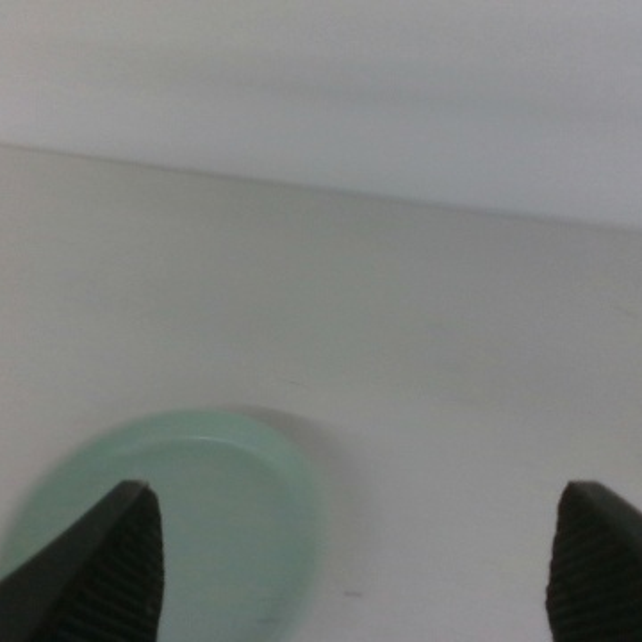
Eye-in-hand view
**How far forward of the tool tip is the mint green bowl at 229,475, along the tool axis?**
Around 33.1 cm forward.

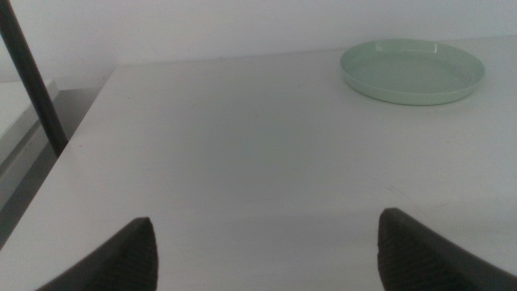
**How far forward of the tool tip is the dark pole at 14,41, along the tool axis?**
Around 26.4 cm forward.

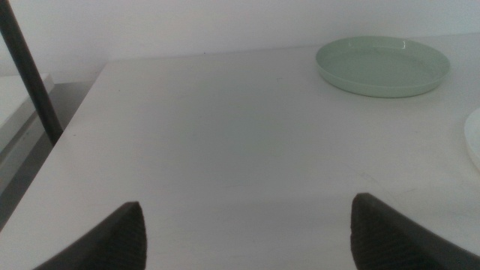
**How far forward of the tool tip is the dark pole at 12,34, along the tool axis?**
Around 26.3 cm forward.

